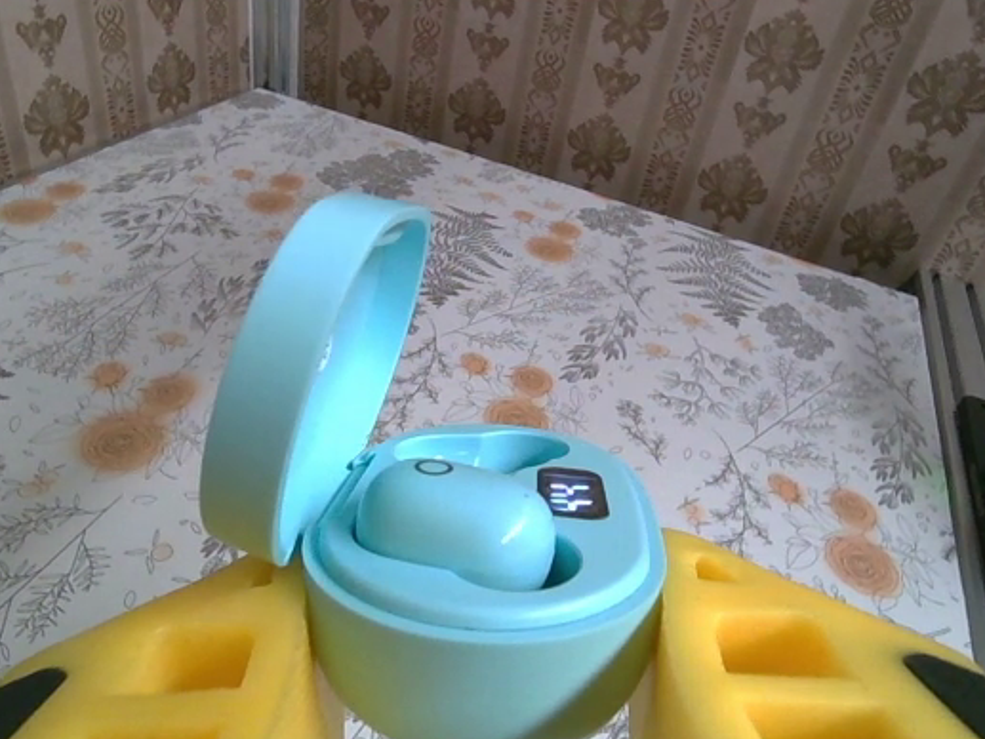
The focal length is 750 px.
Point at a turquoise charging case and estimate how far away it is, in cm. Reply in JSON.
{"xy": [467, 669], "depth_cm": 6.5}
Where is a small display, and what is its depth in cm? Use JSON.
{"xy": [572, 492], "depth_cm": 9.1}
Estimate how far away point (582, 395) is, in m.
0.477
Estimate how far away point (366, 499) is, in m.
0.076
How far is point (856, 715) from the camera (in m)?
0.062
